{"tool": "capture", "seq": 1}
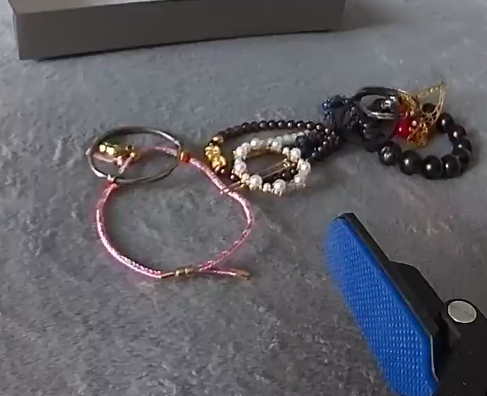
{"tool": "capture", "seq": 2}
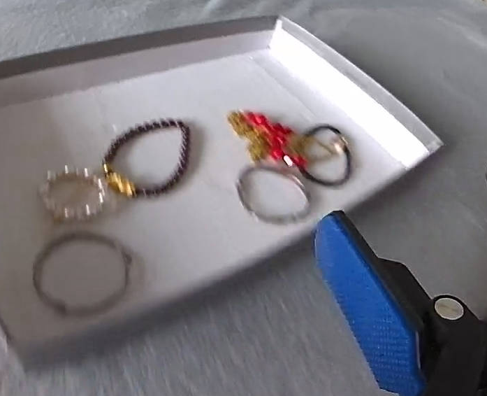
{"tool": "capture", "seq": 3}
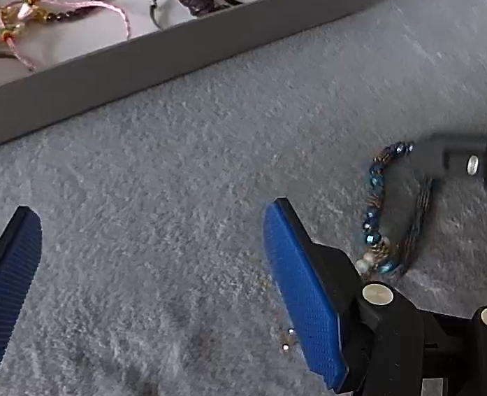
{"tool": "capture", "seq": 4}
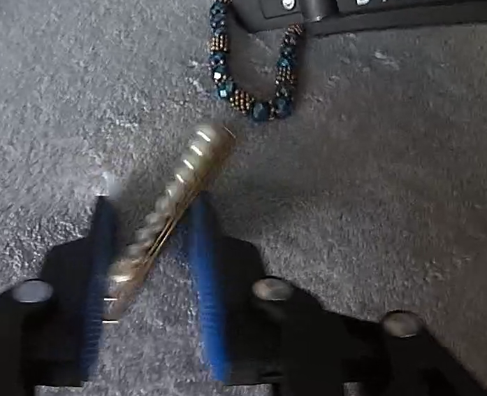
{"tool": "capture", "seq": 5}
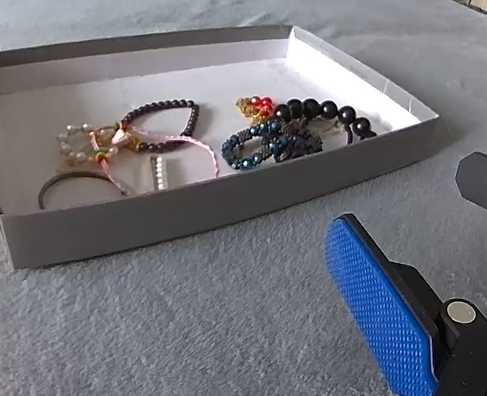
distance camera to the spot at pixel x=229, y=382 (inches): 6.3
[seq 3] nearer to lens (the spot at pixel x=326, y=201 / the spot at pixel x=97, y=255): spot at pixel x=97, y=255
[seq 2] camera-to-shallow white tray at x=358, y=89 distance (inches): 13.1
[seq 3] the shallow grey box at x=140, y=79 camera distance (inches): 7.7
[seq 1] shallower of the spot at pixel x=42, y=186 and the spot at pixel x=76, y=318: spot at pixel x=76, y=318
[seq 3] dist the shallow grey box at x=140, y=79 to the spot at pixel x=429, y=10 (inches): 9.9
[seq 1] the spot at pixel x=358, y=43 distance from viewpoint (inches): 14.6
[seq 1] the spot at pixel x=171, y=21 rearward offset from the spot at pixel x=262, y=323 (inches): 5.1
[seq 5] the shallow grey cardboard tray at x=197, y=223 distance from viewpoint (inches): 8.4
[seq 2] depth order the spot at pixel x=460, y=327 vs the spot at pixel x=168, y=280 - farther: spot at pixel x=168, y=280
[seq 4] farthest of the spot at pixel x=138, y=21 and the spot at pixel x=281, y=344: spot at pixel x=138, y=21
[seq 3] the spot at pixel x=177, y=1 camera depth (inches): 9.9
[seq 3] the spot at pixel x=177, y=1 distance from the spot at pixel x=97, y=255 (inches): 6.9
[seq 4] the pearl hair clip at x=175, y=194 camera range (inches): 4.8
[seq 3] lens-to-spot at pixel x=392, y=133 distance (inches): 8.7
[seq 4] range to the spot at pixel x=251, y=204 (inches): 5.0
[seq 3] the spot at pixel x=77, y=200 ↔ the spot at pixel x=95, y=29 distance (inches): 4.5
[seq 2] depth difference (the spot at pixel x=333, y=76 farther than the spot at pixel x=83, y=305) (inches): 6.3
